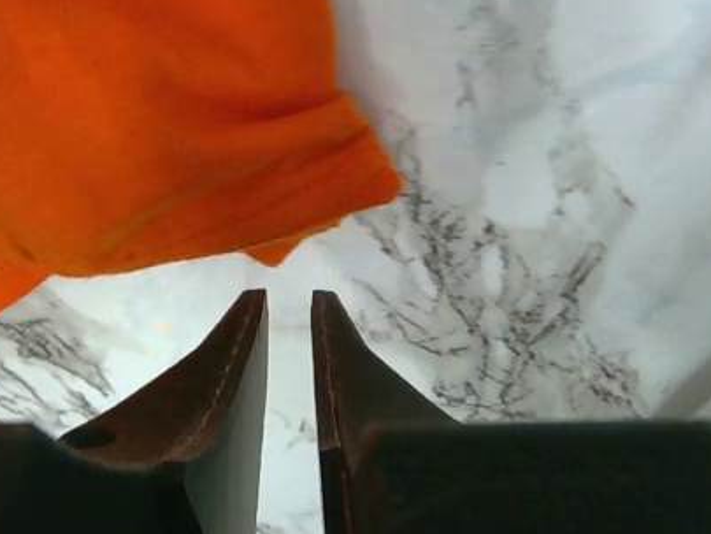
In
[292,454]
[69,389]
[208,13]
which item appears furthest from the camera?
[292,454]

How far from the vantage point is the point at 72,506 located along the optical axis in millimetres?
42

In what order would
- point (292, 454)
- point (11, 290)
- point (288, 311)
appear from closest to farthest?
point (11, 290)
point (288, 311)
point (292, 454)

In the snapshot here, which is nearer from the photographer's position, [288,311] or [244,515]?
[244,515]

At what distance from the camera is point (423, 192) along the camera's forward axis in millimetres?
167

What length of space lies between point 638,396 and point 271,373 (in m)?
0.118

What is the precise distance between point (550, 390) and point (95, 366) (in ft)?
0.469

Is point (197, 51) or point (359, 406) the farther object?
point (197, 51)

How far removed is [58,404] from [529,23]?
185 mm

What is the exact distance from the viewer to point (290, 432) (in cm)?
23.9

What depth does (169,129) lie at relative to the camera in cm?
13.2

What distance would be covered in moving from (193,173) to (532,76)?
0.074 meters

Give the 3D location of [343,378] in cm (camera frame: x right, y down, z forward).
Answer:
(-0.2, 1.5, 9.7)

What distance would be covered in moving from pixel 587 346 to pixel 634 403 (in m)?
0.037

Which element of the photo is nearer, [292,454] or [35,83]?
[35,83]

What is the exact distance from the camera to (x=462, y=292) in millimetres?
192

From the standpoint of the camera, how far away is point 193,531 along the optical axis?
0.208 feet

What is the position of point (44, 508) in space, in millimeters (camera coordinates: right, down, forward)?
(-17, 13, 38)

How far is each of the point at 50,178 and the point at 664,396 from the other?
196 millimetres

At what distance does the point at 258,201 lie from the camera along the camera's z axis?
142 millimetres

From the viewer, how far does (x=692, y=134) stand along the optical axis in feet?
0.516

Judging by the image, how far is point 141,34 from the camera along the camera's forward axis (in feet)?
0.417

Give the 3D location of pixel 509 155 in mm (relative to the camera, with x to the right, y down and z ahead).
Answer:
(36, -26, 160)
